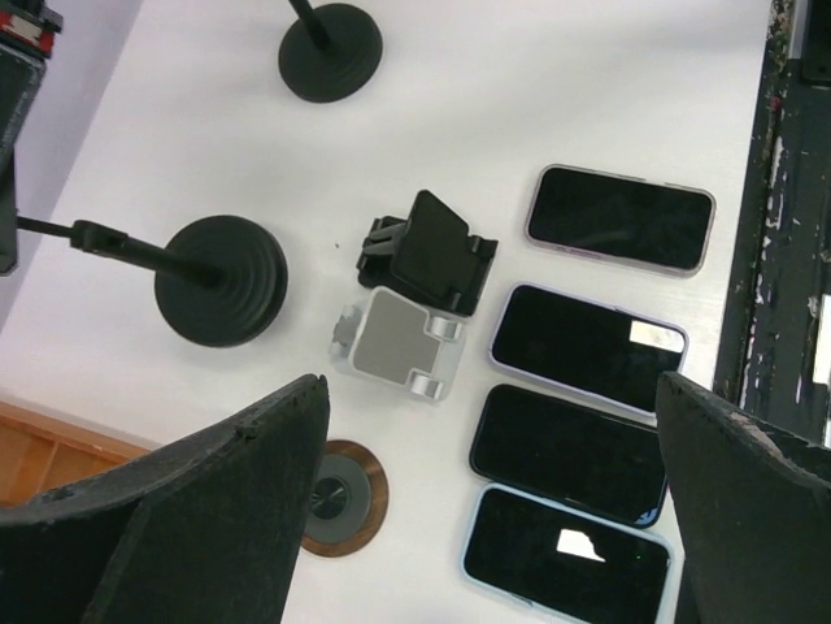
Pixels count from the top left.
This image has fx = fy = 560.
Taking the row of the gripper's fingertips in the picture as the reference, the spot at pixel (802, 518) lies below it.
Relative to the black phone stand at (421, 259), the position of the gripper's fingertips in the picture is lower.
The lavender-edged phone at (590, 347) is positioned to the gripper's right.
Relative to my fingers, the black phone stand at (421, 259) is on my left.
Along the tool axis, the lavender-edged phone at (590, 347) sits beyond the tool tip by 18.4 cm.
